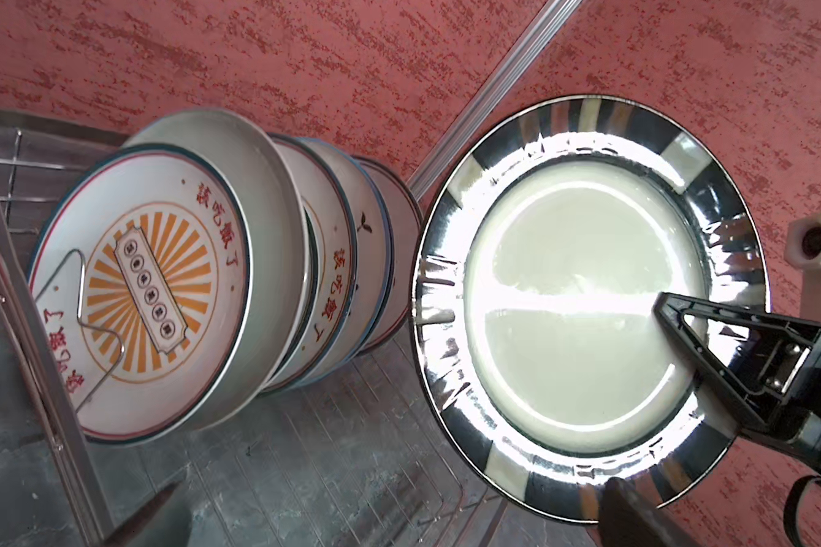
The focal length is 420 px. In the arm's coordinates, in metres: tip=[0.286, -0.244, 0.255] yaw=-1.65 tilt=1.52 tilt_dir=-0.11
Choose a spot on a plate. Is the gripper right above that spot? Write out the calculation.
Plate: pixel (164, 249)
Spot straight below the gripper: below the image
Gap right in the image ≈ -0.096 m
Gap up in the image ≈ 0.189 m
Image right, in the arm's axes = (cos(yaw), sin(yaw)) = (cos(-1.65), sin(-1.65)) = (-0.079, -0.997)
Image up, in the arm's axes = (-sin(yaw), cos(yaw)) = (0.997, -0.079)
Move = gap right * image right + gap up * image up = -0.096 * (-0.079, -0.997) + 0.189 * (0.997, -0.079) = (0.196, 0.081) m
New position = tip + move = (0.286, -0.244) + (0.196, 0.081) = (0.482, -0.163) m
Length of the move = sqrt(0.196^2 + 0.081^2) = 0.212 m
Lined up (within 0.02 m)? 0.212 >= 0.02, so no
